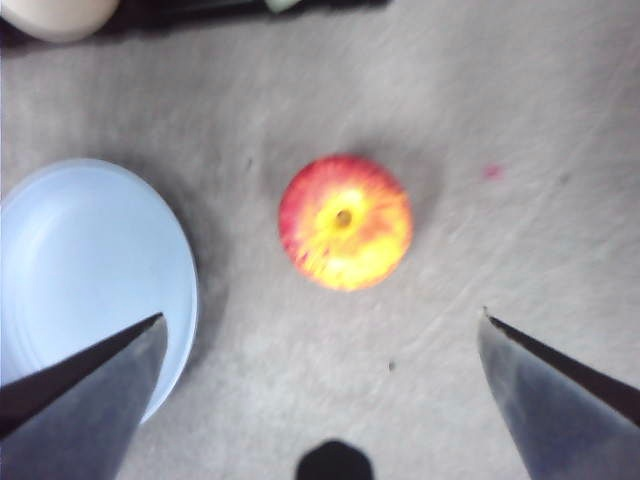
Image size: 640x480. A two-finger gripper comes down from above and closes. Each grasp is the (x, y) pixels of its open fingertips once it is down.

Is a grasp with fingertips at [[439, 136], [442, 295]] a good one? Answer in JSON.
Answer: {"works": false, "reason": "misses"}

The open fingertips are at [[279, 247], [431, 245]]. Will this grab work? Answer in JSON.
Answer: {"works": true}

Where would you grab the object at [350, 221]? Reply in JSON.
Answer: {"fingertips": [[326, 297], [375, 148]]}

